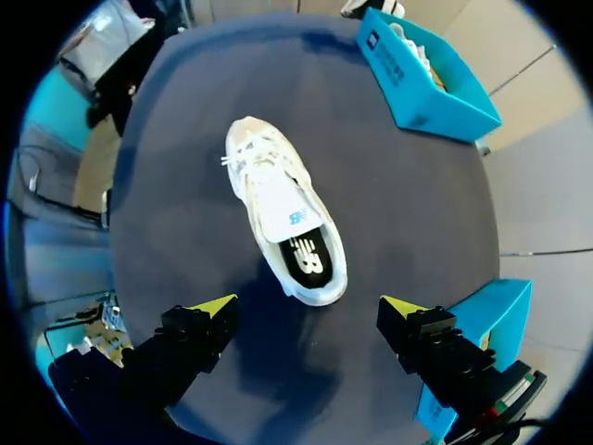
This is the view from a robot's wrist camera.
In this image, the depth of the tongue is roughly 202 mm.
The depth of the black insole at [306, 254] is 206 mm.
By my estimate, the teal box at [441, 113] is 276 mm from the camera.
Side to side, the width of the tongue is about 52 mm.
The black insole at [306, 254] measures 47 mm across.
